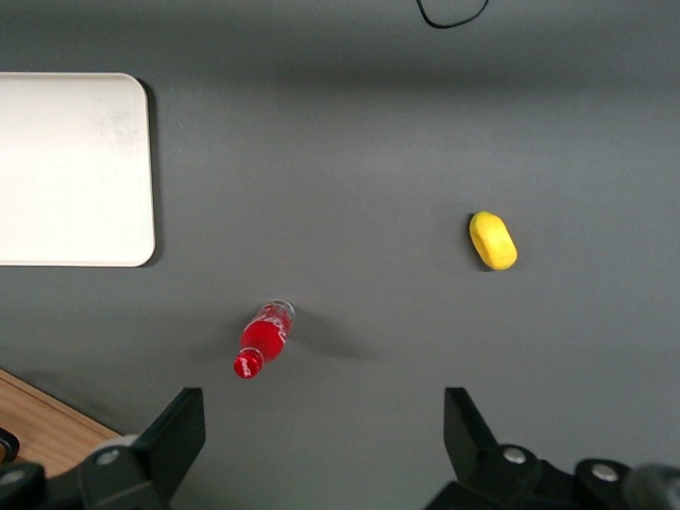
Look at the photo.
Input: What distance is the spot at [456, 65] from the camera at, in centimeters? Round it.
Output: Around 57 centimetres.
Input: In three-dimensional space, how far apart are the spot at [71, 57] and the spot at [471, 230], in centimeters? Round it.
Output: roughly 61 centimetres
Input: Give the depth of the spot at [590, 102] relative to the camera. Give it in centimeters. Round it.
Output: 57 centimetres from the camera.
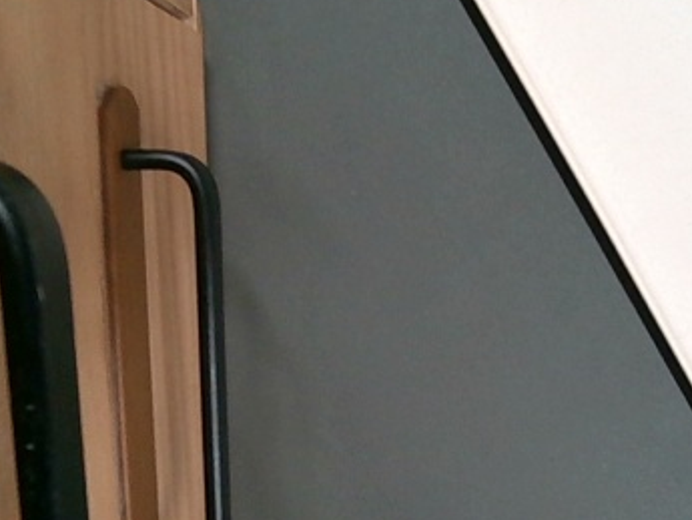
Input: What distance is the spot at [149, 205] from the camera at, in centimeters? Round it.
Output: Around 29 centimetres.
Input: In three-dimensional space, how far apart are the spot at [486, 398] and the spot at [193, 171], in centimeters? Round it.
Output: roughly 22 centimetres
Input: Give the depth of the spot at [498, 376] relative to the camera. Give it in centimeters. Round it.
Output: 40 centimetres from the camera.
